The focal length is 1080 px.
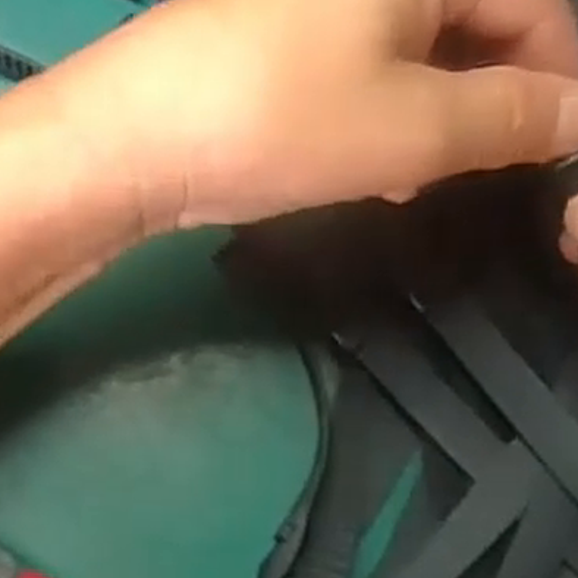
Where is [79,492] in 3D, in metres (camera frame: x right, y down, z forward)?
(-0.056, 0.055, 0.287)

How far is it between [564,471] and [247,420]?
0.082 metres

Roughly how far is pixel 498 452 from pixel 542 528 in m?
0.021

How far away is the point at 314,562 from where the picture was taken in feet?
0.931

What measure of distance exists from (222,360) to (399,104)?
109 millimetres

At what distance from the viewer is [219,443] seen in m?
0.295

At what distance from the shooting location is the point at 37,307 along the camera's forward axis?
0.238 m

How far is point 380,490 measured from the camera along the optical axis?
0.955ft

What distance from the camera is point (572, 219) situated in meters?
0.259

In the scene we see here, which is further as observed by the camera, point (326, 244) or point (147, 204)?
point (326, 244)

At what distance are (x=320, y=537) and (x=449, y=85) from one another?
12.6 cm

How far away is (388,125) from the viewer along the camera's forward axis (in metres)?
0.215

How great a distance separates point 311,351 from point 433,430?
1.53 inches

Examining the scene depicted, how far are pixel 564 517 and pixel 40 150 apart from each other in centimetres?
15.7

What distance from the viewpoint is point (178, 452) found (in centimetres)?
29.4

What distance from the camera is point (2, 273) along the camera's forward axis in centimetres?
22.0

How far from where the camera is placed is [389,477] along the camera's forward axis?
29.2 centimetres

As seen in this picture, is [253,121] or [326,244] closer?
[253,121]

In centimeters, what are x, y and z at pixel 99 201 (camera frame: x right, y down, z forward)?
(-3.8, -1.7, 21.2)

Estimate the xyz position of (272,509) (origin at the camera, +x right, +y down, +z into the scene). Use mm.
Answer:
(-5, 59, 291)
